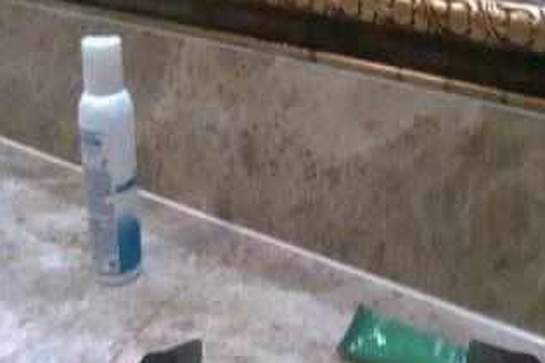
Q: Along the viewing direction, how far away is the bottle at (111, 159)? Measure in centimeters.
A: Maybe 40.5 centimeters.
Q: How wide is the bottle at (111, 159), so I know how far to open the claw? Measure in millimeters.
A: 37 millimeters wide.
